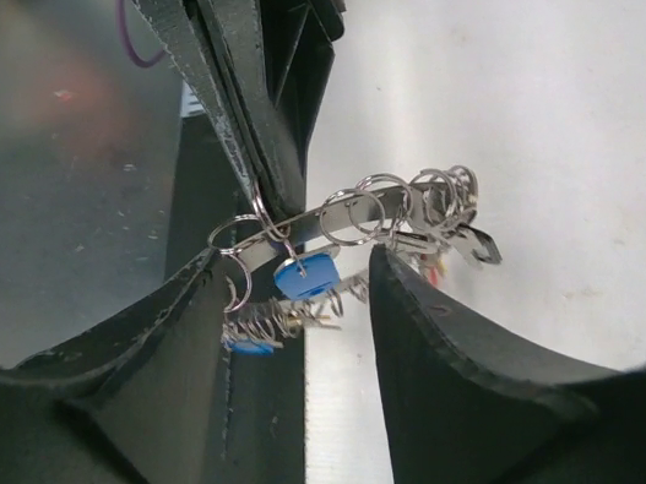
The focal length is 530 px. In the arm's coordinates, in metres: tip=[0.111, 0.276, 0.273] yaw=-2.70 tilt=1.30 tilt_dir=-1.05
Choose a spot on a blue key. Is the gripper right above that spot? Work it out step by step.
Blue key: at (305, 286)
Spot straight below the gripper: (323, 284)
Gap right in the picture ≈ -0.006 m
Gap up in the picture ≈ 0.001 m
Picture right, in the arm's axes = (cos(yaw), sin(yaw)) = (cos(-2.70), sin(-2.70)) = (-0.904, -0.427)
Picture up, in the arm's axes = (-sin(yaw), cos(yaw)) = (0.427, -0.904)
Move = gap right × picture right + gap up × picture up = -0.006 × (-0.904, -0.427) + 0.001 × (0.427, -0.904) = (0.006, 0.002) m
New position = tip + move = (0.111, 0.276) + (0.006, 0.002) = (0.117, 0.278) m
Length of the move = √(0.006² + 0.002²) = 0.006 m
Lined up (within 0.02 m)? 0.006 < 0.02, so yes
